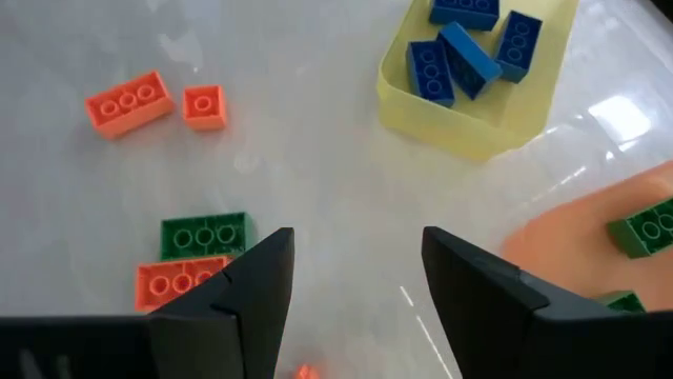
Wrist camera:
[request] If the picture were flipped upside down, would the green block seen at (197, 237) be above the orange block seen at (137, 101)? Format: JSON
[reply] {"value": "yes"}
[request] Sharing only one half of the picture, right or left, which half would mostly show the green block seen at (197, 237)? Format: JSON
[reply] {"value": "left"}
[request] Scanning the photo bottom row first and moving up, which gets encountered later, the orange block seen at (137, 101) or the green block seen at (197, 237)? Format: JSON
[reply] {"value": "the orange block"}
